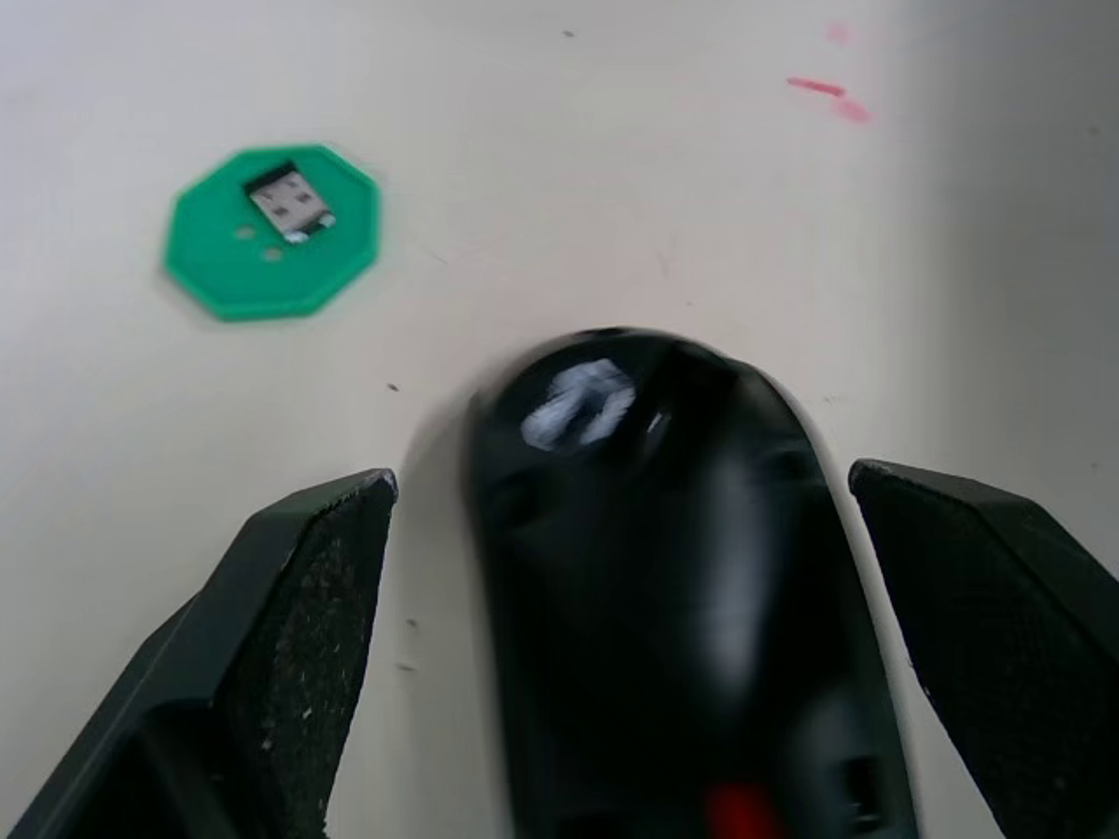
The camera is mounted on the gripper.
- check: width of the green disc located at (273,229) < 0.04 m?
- no
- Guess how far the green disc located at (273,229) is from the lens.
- 0.162 m
